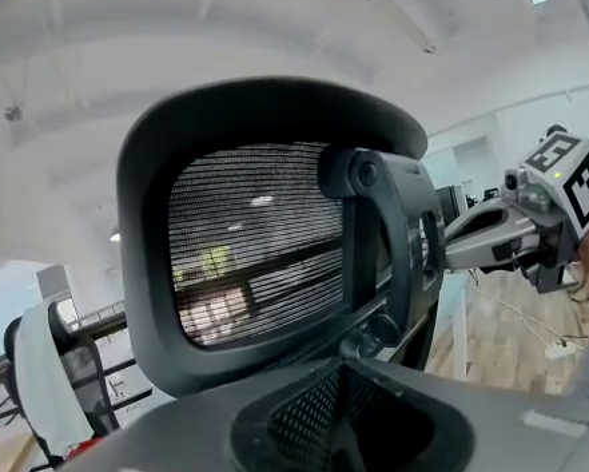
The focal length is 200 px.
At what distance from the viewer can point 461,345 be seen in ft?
2.170

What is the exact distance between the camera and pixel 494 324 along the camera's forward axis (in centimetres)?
102.1

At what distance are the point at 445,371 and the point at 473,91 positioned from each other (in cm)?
350.9

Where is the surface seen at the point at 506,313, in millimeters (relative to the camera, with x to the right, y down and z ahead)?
(1787, 639, 1042)

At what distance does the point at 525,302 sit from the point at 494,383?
3.566 feet

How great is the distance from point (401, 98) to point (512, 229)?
3.861 m

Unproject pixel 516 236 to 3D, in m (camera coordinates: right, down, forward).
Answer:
(0.203, -0.007, 0.119)

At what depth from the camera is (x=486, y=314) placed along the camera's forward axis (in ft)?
3.873

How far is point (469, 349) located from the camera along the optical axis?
940 mm

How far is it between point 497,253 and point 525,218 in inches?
2.04

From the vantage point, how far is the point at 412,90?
101.95 inches

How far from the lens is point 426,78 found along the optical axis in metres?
2.317

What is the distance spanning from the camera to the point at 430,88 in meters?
2.344

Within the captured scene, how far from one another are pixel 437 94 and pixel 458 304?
331.2cm

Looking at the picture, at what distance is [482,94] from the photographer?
1759mm

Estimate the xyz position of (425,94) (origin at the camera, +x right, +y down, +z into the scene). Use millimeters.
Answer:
(1920, -2345, 2451)

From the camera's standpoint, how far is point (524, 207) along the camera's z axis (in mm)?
126
